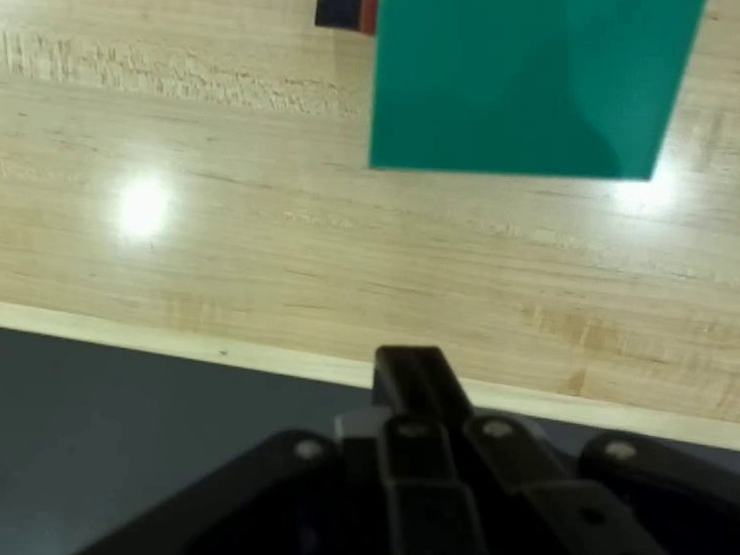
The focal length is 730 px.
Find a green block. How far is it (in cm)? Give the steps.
Pixel: (530, 71)
Edges: (376, 57), (684, 71)
Span in the image = √((684 − 376)² + (71 − 57)²) = 308 px
Actual span ≈ 4.3 cm
Distance = focal length × actual span / span in the image = 730 × 4.3 / 308 = 10.2 cm
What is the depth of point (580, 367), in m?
0.383
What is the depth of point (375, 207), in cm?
35.2
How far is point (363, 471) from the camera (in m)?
0.123
